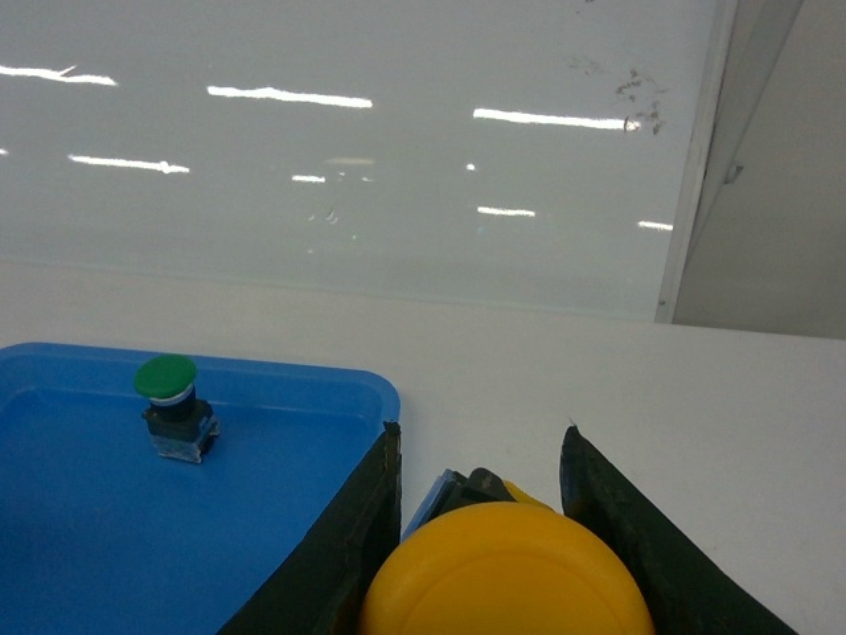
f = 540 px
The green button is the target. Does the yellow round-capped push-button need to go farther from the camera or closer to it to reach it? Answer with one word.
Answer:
farther
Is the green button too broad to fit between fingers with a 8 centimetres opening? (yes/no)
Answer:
no
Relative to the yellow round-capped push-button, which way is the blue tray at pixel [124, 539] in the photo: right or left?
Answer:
left
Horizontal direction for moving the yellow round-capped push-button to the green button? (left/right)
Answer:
left
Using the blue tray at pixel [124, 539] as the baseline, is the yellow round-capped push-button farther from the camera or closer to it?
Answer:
closer
